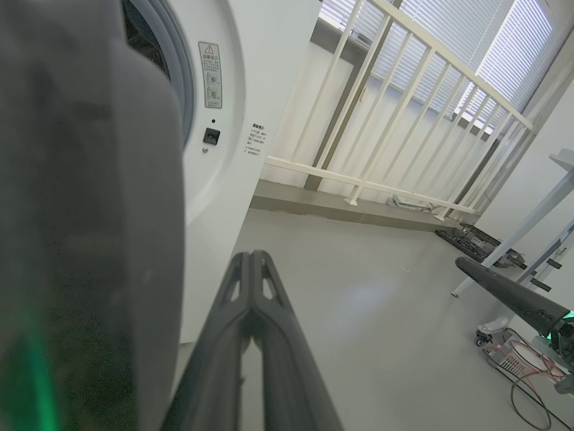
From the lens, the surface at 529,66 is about 1.864 metres away.
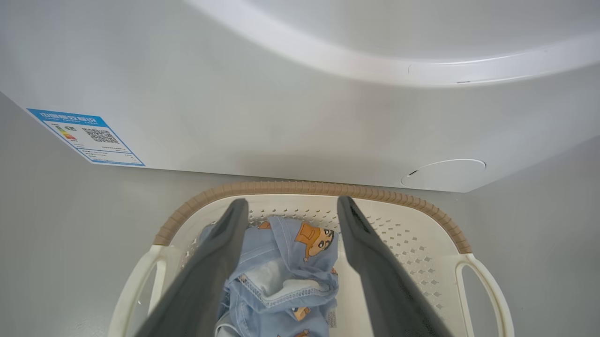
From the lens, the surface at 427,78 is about 0.173 metres away.
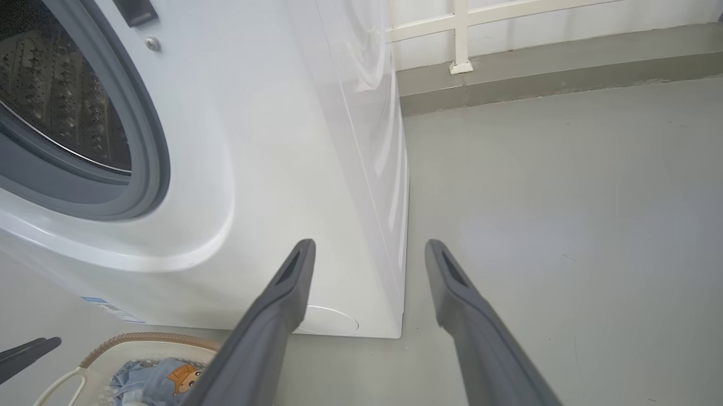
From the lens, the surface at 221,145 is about 0.201 metres away.
